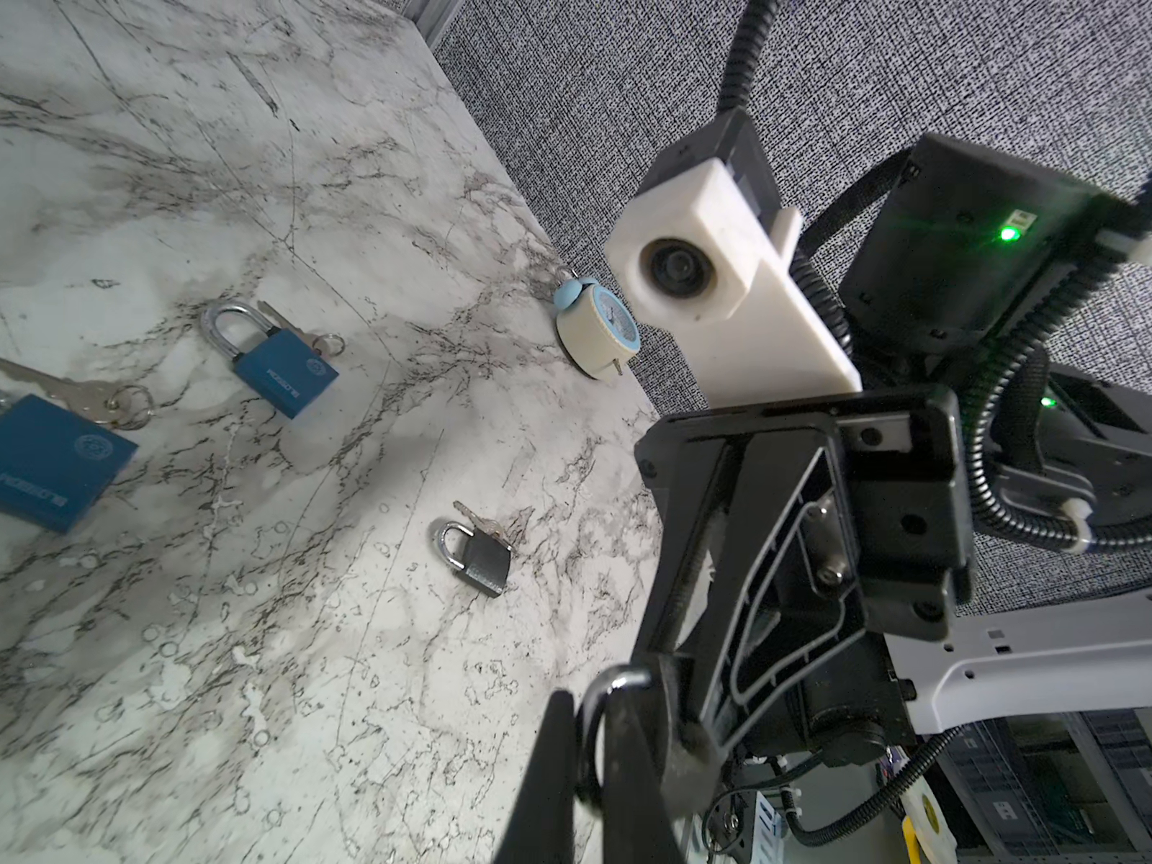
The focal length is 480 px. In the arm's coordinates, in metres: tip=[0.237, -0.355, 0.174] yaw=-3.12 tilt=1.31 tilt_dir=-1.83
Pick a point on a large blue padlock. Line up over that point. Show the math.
Large blue padlock: at (284, 370)
Where the gripper would land: (581, 722)
Offset right in the picture ~ -0.060 m
Offset up in the picture ~ 0.167 m
Picture right, in the arm's axes = (cos(yaw), sin(yaw)) = (cos(-3.12), sin(-3.12)) = (-1.000, -0.022)
Picture up, in the arm's axes = (-sin(yaw), cos(yaw)) = (0.022, -1.000)
Move = offset right * picture right + offset up * picture up = -0.060 * (-1.000, -0.022) + 0.167 * (0.022, -1.000) = (0.064, -0.166) m
New position = tip + move = (0.237, -0.355) + (0.064, -0.166) = (0.301, -0.521) m
Length of the move = sqrt(0.064**2 + (-0.166)**2) = 0.178 m
Already lined up (within 0.02 m)? 0.178 >= 0.02, so no
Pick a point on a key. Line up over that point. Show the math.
Key: at (115, 406)
Where the gripper would land: (581, 722)
Offset right in the picture ~ -0.104 m
Offset up in the picture ~ 0.120 m
Picture right, in the arm's axes = (cos(yaw), sin(yaw)) = (cos(-3.12), sin(-3.12)) = (-1.000, -0.022)
Picture up, in the arm's axes = (-sin(yaw), cos(yaw)) = (0.022, -1.000)
Move = offset right * picture right + offset up * picture up = -0.104 * (-1.000, -0.022) + 0.120 * (0.022, -1.000) = (0.107, -0.118) m
New position = tip + move = (0.237, -0.355) + (0.107, -0.118) = (0.344, -0.473) m
Length of the move = sqrt(0.107**2 + (-0.118)**2) = 0.159 m
Already lined up (within 0.02 m)? 0.159 >= 0.02, so no
